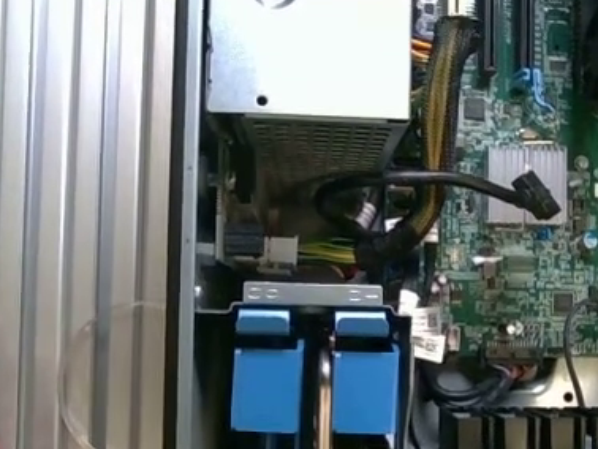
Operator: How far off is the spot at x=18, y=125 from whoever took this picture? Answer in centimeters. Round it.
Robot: 37 centimeters
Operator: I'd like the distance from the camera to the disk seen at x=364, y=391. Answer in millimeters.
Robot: 193 millimeters
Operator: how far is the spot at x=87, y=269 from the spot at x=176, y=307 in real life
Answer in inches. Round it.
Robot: 8 inches
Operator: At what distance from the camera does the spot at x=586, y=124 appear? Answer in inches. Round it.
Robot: 13 inches
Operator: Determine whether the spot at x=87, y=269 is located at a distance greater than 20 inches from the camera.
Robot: no
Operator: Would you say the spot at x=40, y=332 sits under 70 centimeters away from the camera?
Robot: yes
